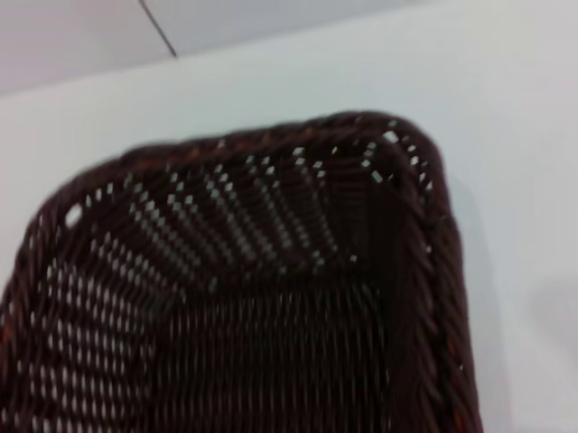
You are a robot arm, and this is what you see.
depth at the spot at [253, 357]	33.5 cm.
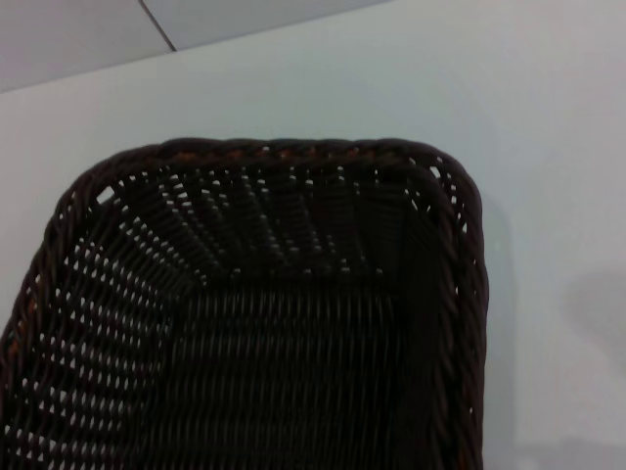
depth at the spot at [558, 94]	38.3 cm.
